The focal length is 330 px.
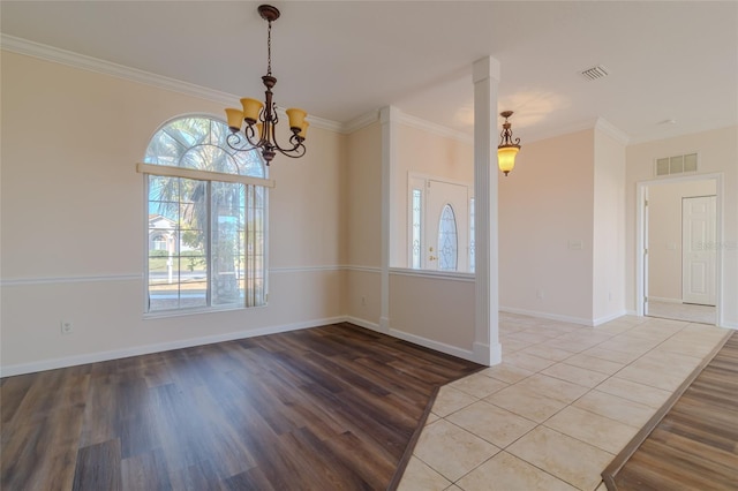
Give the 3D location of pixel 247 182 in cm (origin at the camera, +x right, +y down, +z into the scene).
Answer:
(-160, -83, 432)

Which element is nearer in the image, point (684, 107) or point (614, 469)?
point (614, 469)

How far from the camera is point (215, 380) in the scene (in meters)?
3.01

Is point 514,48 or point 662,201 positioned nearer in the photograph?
point 514,48

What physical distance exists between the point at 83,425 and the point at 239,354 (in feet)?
5.02

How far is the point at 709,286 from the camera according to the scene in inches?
257

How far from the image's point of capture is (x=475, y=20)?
2.73 meters

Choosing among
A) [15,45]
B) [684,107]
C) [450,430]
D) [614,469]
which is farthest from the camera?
[684,107]

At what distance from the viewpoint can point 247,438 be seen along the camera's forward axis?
7.02 feet

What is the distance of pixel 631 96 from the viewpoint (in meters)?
4.07

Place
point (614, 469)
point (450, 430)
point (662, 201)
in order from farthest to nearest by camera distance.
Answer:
point (662, 201) > point (450, 430) > point (614, 469)

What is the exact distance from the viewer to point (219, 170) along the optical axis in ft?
13.9

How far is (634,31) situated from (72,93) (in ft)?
17.5

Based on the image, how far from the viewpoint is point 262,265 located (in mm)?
4484

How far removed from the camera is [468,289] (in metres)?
3.56

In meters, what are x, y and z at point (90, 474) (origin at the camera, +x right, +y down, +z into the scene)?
(-1.53, 1.26, 1.80)

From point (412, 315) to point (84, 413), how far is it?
3.23 m

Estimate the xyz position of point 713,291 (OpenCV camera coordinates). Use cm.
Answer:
(680, 90, 649)

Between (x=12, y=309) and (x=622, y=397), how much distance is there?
5.47m

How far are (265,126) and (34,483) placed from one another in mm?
2616

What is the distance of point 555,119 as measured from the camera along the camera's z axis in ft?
15.9

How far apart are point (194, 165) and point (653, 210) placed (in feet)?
29.3

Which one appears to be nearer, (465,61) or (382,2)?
(382,2)
